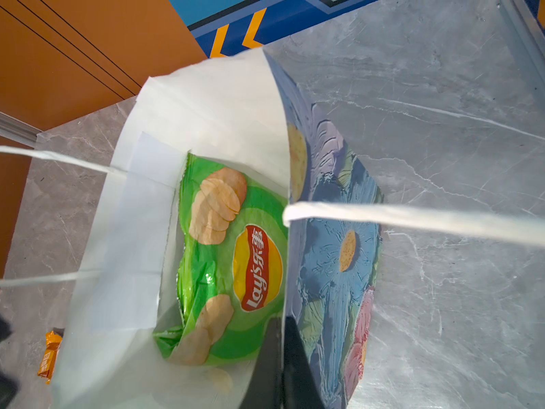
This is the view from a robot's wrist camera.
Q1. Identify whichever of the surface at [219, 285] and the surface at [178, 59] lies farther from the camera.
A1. The surface at [178, 59] is further away.

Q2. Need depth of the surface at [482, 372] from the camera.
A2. Roughly 0.260 metres.

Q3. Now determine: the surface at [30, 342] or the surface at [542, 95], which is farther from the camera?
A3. The surface at [30, 342] is the more distant one.

